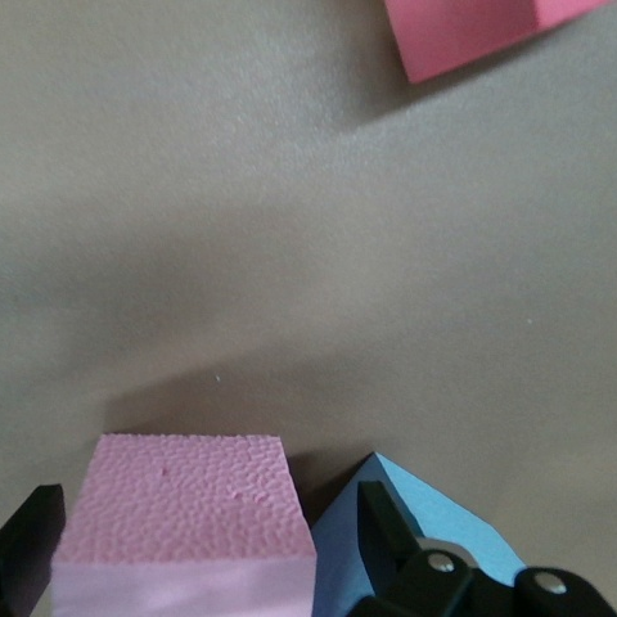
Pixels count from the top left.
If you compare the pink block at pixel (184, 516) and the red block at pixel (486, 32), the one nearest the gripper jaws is the pink block.
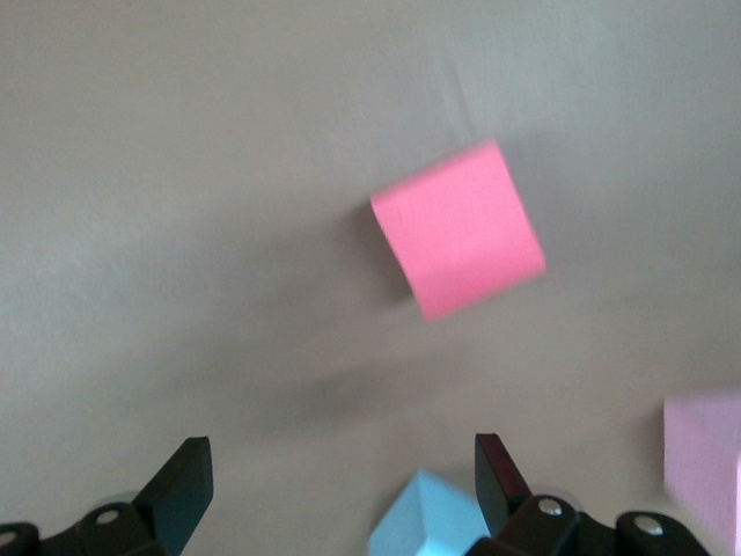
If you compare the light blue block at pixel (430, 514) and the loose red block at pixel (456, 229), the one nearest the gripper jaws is the loose red block.
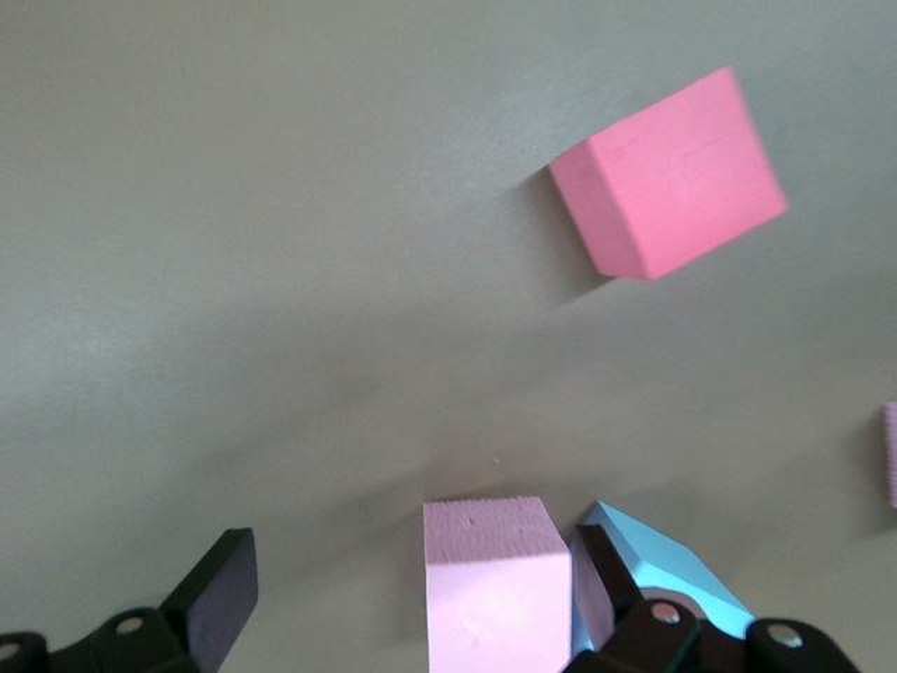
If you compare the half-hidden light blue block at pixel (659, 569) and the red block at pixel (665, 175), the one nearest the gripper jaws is the half-hidden light blue block.
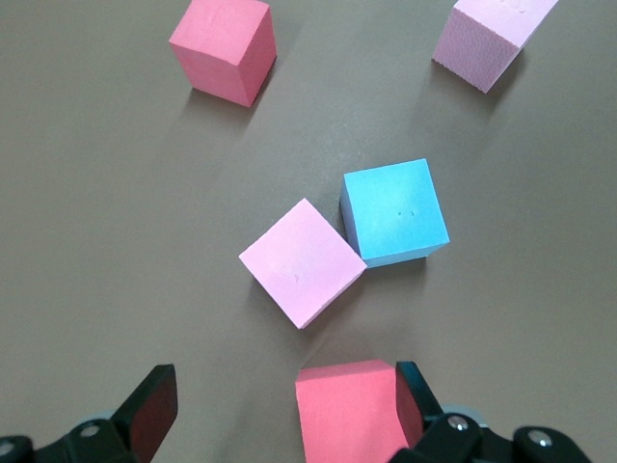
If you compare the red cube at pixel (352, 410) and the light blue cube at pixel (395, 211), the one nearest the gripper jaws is the red cube.
